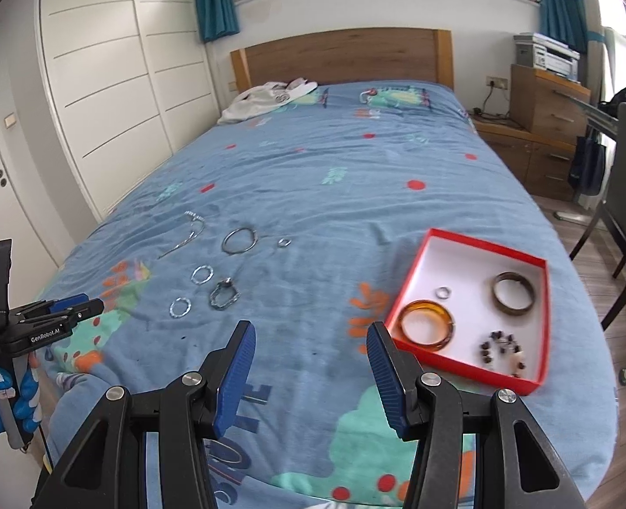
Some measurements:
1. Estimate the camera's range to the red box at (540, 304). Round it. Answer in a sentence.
The z-distance from the camera to the red box at (540, 304) is 27 centimeters.
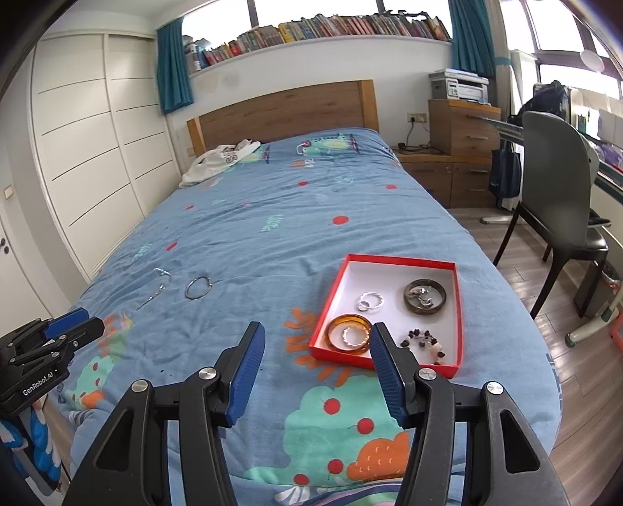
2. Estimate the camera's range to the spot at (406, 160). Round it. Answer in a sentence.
The z-distance from the camera to the spot at (406, 160) is 146 centimeters.
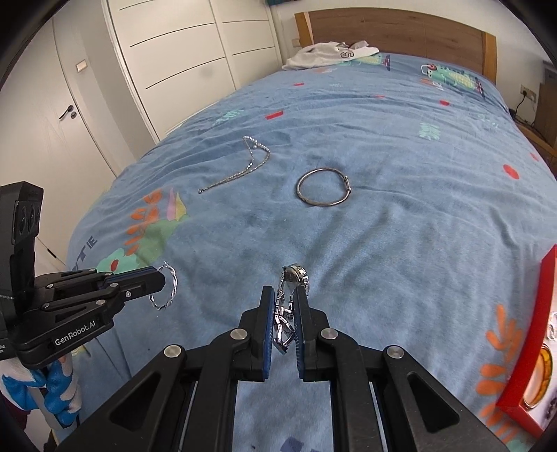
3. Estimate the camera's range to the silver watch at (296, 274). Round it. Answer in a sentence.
The z-distance from the camera to the silver watch at (296, 274) is 14 centimeters.
